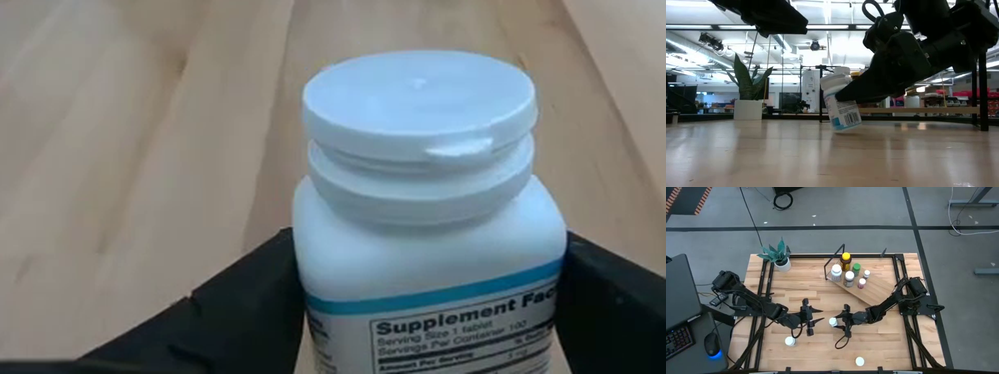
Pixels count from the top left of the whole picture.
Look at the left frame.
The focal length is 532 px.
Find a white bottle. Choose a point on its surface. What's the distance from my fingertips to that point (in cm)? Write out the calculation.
Where the fingertips would meet: at (434, 249), depth ≈ 10.9 cm
White bottle: at (419, 253), depth ≈ 7.6 cm
Forward = object depth − fingertip depth = 7.6 − 10.9 = -3.3 cm
Right of the fingertips ≈ -0.5 cm
Down from the fingertips ≈ -0.5 cm
Total distance = √(forward² + right² + down²) = √((-3.3)² + (-0.5)² + (-0.5)²) = 3.4 cm
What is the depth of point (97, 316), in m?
0.158
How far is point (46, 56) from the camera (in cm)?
26.1
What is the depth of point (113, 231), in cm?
18.0
